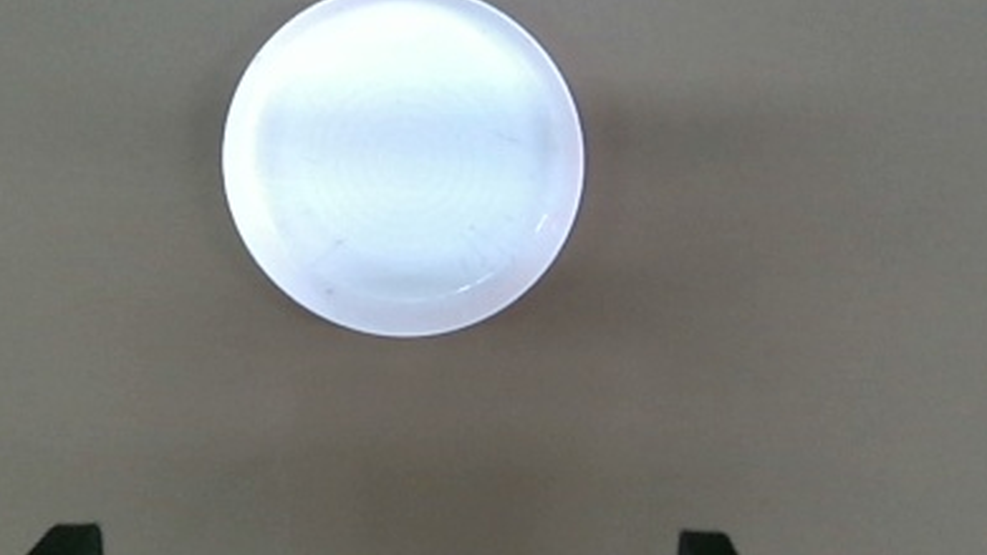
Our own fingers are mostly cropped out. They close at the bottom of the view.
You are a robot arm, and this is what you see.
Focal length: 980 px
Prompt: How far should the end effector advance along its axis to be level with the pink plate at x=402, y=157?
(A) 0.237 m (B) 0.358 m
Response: B

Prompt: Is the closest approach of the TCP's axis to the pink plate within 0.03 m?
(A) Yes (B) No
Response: B

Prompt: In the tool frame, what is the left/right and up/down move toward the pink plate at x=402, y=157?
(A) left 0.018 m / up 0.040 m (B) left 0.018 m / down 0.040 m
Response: A

